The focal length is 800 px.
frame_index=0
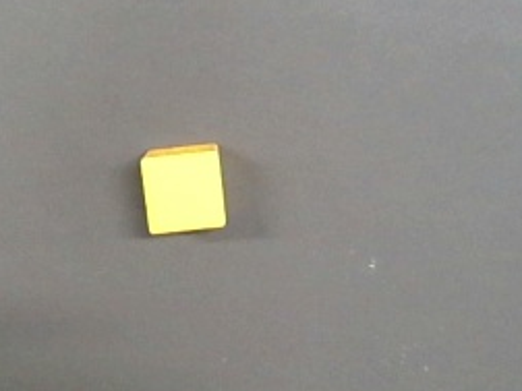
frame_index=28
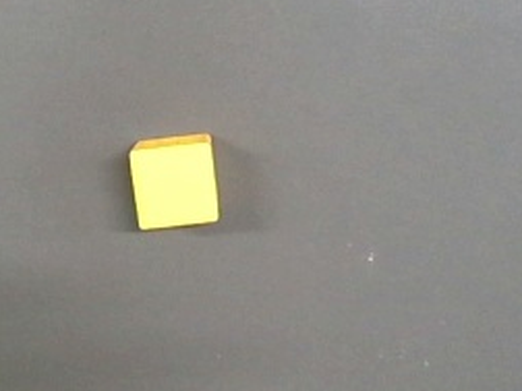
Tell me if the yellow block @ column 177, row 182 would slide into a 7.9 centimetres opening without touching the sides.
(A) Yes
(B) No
A
